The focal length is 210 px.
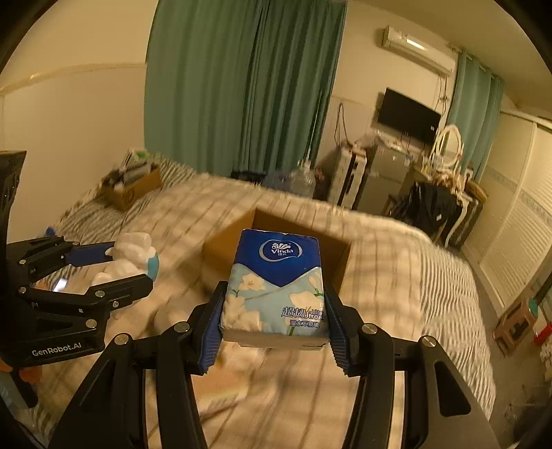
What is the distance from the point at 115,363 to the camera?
0.049m

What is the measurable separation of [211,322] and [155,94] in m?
1.246

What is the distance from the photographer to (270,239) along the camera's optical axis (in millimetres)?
129

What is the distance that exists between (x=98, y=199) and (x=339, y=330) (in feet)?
2.904

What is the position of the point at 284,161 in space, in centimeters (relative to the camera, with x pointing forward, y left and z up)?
(241.1, -9.8, 82.1)

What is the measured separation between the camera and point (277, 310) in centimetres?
9.3

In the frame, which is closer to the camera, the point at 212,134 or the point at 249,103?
the point at 212,134

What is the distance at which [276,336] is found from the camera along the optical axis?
3.42 inches

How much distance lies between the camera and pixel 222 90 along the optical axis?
1.528 meters

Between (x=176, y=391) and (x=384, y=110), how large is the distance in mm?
2504

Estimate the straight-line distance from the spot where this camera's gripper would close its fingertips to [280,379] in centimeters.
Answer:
17.8

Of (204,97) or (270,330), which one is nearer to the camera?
(270,330)

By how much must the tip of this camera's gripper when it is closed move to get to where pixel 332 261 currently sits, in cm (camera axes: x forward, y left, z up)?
(31.5, -12.0, -2.7)

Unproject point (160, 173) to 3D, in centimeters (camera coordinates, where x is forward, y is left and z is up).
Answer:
(69.7, 43.4, 21.9)

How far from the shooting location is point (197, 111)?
1.303m

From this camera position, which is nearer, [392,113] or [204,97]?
[204,97]

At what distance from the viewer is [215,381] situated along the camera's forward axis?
197 millimetres

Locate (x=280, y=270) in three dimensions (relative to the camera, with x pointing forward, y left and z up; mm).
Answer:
(111, -2, -21)

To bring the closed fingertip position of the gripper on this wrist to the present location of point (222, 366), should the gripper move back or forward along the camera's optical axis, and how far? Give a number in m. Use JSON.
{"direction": "forward", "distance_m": 0.098}

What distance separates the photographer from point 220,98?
60.93 inches

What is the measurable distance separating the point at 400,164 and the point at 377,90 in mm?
866

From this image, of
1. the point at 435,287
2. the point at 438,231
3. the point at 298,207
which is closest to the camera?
the point at 435,287

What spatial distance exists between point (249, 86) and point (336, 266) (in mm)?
2305

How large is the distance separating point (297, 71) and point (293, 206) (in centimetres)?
202.0

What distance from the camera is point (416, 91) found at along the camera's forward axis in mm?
1576

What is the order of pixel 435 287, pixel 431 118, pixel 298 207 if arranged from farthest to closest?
pixel 431 118
pixel 298 207
pixel 435 287

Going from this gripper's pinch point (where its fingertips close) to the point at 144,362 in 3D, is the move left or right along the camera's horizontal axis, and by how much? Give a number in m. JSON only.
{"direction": "left", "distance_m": 0.052}
